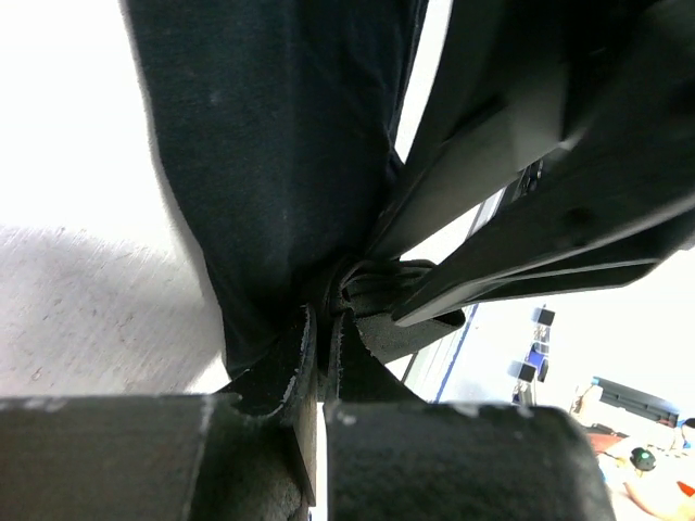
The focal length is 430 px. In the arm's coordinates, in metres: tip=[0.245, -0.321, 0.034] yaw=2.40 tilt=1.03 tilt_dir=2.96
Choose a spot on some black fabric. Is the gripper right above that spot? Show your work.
Black fabric: pixel (276, 94)
Where the gripper would land: (300, 302)
Gap right in the picture ≈ -0.004 m
Gap up in the picture ≈ 0.071 m
Picture right, in the arm's axes = (cos(yaw), sin(yaw)) = (cos(2.40), sin(2.40)) = (-0.737, 0.675)
Picture up, in the arm's axes = (-sin(yaw), cos(yaw)) = (-0.675, -0.737)
Move = gap right · picture right + gap up · picture up = -0.004 · (-0.737, 0.675) + 0.071 · (-0.675, -0.737) = (-0.045, -0.055) m
Goal = tip + move = (0.245, -0.321) + (-0.045, -0.055) = (0.200, -0.376) m
Length of the move = √((-0.045)² + (-0.055)²) = 0.071 m
Lined up (within 0.02 m)? 0.071 ≥ 0.02, so no
